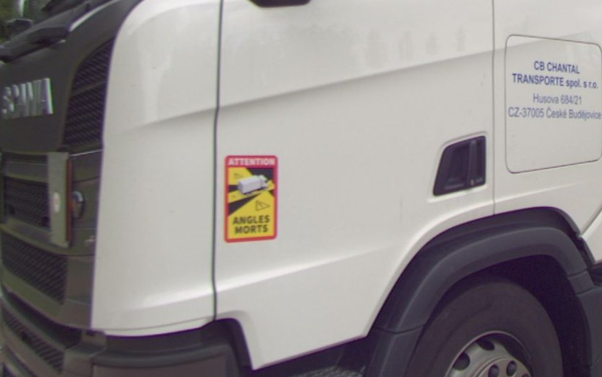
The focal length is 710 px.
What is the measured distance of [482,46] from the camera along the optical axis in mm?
2679

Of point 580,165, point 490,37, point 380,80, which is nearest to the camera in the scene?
point 380,80

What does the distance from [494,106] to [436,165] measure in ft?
1.19

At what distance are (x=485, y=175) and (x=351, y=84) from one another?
2.17 ft

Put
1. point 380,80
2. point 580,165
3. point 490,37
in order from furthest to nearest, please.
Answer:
point 580,165 > point 490,37 > point 380,80

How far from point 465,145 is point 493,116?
18 cm

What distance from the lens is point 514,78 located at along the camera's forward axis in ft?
9.06

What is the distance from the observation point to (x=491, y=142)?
2689 millimetres

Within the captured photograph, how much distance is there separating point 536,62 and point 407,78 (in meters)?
0.68

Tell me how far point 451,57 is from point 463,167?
406mm

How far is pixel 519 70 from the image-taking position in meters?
2.76

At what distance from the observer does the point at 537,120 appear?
9.31ft

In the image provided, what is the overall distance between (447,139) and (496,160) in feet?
0.84

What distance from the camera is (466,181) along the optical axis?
264 cm

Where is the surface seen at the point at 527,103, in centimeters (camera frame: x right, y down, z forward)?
(92, -33, 280)

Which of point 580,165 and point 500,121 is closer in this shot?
point 500,121

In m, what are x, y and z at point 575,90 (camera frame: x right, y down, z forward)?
(1.19, -0.41, 2.94)

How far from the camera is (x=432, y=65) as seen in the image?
2.56m

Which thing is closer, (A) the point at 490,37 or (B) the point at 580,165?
(A) the point at 490,37

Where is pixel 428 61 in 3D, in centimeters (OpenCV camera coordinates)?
(47, -45, 255)

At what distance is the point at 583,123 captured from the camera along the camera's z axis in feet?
9.80

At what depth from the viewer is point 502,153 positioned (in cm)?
274
